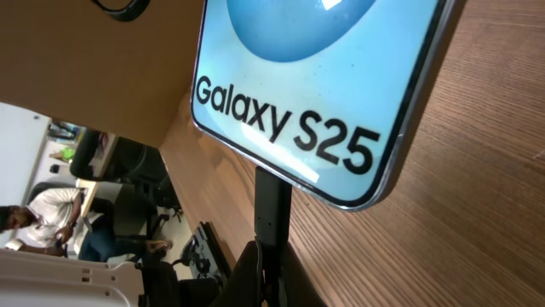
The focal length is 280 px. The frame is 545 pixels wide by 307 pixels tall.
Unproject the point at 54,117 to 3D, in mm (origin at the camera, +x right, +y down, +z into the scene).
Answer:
(-518, -85, 657)

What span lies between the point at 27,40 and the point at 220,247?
582 millimetres

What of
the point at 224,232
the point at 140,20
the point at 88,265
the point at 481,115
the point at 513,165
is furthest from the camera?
the point at 140,20

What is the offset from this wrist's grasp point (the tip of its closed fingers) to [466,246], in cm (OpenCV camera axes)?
(17.1, 4.7, 14.3)

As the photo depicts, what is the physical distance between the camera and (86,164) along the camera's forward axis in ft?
4.64

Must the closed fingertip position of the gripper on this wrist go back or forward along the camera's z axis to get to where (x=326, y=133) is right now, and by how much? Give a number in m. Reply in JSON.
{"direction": "back", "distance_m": 0.037}

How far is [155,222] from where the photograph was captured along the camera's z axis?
2371 millimetres

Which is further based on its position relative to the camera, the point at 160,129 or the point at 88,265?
the point at 160,129

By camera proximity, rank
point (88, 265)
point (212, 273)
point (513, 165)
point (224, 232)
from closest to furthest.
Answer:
point (513, 165), point (88, 265), point (212, 273), point (224, 232)

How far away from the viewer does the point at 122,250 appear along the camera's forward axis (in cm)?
201.0

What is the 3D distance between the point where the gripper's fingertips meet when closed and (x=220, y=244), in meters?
0.43

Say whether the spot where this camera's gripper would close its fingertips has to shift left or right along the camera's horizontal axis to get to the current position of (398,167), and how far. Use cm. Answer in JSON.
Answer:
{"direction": "right", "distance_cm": 2.4}

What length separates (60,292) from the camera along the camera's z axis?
26.6 cm

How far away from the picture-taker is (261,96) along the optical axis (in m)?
0.07

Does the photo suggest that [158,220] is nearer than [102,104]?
No

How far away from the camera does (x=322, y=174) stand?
0.193 feet

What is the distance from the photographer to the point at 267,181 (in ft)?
0.27

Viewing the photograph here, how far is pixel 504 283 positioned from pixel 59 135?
88.10 inches

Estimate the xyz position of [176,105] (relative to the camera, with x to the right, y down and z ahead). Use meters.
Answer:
(-0.268, -0.136, 0.792)

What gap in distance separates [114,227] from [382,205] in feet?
7.55

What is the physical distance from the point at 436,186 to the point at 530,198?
0.220 feet

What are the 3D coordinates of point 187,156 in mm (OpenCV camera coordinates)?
(-204, 9, 685)

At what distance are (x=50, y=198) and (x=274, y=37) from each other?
8.084ft

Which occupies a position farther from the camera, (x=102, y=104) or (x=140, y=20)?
(x=102, y=104)

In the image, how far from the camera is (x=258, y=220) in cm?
8.9

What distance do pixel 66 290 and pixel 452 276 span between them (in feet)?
1.19

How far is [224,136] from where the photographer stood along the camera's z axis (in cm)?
8.2
